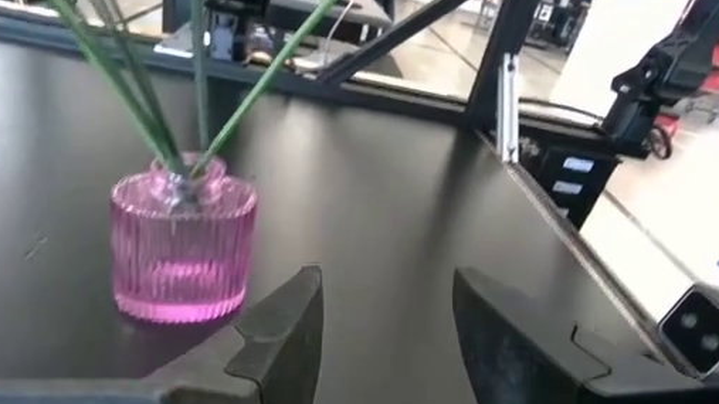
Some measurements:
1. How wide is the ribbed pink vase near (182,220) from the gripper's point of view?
Approximately 6.6 cm.
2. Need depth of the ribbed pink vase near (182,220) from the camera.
Approximately 20.8 cm.
